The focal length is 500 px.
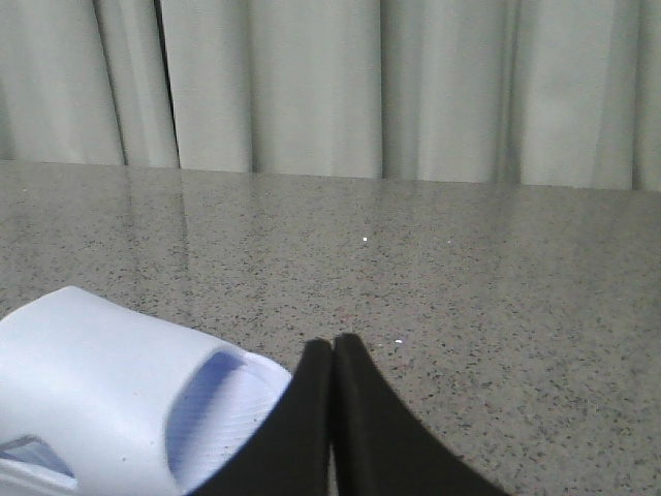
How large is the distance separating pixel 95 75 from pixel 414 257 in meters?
0.48

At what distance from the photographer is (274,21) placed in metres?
0.61

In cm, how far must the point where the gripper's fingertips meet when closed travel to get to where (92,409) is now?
10.7

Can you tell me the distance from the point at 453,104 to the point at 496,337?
1.176 ft

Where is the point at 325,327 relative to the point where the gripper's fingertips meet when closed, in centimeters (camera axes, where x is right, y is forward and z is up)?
(-0.6, 19.2, -2.3)

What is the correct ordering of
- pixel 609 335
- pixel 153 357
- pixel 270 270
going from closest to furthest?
pixel 153 357 → pixel 609 335 → pixel 270 270

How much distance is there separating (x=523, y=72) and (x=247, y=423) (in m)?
0.53

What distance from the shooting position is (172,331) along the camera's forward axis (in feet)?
0.74

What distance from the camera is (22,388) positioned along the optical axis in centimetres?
17.6

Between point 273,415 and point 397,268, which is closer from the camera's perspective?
point 273,415

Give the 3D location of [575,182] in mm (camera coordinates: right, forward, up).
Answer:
(287, 605, 65)

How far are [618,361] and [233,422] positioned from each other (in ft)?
0.69

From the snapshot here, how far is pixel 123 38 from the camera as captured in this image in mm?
616

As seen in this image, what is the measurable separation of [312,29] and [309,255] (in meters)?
0.31

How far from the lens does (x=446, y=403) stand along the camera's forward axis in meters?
0.25

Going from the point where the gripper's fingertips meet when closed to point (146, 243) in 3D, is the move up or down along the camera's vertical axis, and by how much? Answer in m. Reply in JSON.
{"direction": "up", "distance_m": 0.027}

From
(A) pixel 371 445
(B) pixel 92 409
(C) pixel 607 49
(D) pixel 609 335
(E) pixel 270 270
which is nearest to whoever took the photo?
(A) pixel 371 445

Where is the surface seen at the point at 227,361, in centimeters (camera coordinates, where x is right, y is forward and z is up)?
(-4.9, 23.5, -5.7)

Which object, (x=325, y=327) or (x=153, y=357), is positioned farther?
(x=325, y=327)

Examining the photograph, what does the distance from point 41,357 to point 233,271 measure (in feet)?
0.65

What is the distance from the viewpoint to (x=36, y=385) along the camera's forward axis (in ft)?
0.58

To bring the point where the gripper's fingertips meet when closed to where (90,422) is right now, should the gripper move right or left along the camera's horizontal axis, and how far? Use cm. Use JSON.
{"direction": "left", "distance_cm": 8.4}

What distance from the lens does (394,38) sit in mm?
587

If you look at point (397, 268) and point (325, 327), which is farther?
point (397, 268)

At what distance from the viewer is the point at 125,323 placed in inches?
8.66

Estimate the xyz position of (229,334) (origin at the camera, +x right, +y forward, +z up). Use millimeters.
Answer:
(-63, 302, -58)

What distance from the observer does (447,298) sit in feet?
1.14
